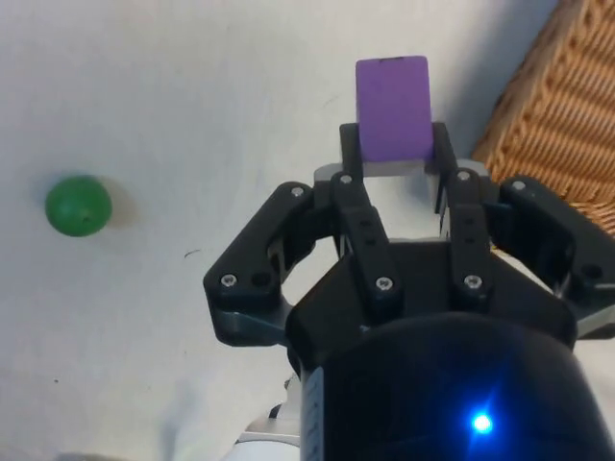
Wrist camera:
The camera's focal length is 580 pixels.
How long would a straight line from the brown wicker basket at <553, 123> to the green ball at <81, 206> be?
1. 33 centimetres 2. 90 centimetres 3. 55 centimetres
1.
